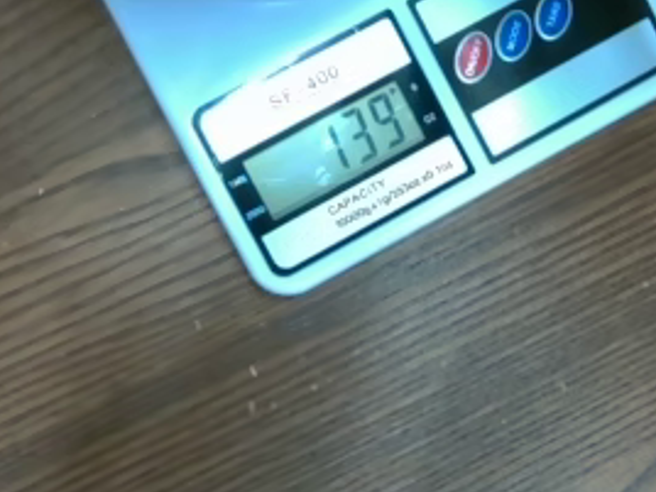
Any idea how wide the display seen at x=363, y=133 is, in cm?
2.0 cm
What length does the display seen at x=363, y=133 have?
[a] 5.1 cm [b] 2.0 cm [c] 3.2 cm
[a] 5.1 cm
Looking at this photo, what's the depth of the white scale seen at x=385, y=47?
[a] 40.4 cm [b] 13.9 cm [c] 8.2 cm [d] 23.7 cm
[d] 23.7 cm
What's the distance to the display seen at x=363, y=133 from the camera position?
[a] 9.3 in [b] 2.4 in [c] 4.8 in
[a] 9.3 in
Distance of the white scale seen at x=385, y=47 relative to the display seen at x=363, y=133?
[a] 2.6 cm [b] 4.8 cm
[a] 2.6 cm
